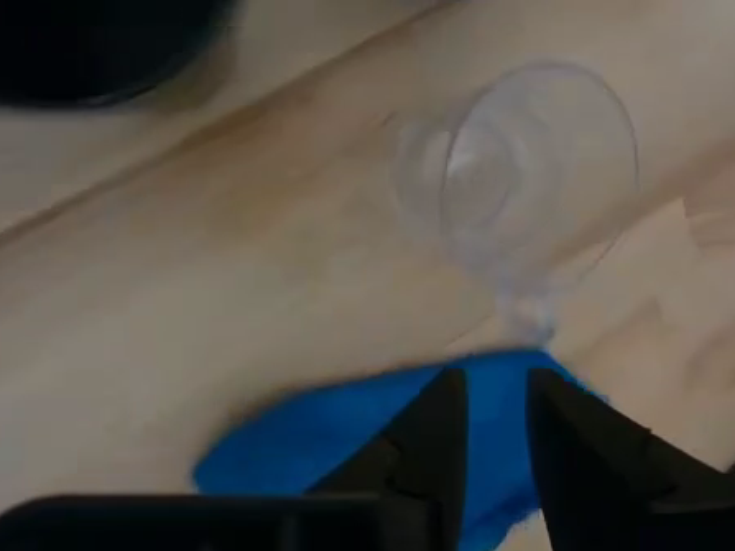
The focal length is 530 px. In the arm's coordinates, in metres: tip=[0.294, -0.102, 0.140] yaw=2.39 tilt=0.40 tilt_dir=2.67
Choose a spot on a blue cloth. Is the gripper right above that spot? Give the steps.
Blue cloth: pixel (283, 451)
Going straight down, the gripper lands at: (346, 268)
Error right in the image: about -0.037 m
Error up in the image: about -0.078 m
Image right, in the arm's axes = (cos(yaw), sin(yaw)) = (cos(2.39), sin(2.39)) = (-0.731, 0.683)
Image up, in the arm's axes = (-sin(yaw), cos(yaw)) = (-0.683, -0.731)
Move = error right * image right + error up * image up = -0.037 * (-0.731, 0.683) + (-0.078) * (-0.683, -0.731) = (0.080, 0.032) m
New position = tip + move = (0.294, -0.102) + (0.080, 0.032) = (0.374, -0.070) m
Distance to move = sqrt(0.080^2 + 0.032^2) = 0.086 m
Lined up (within 0.02 m)? 0.086 >= 0.02, so no
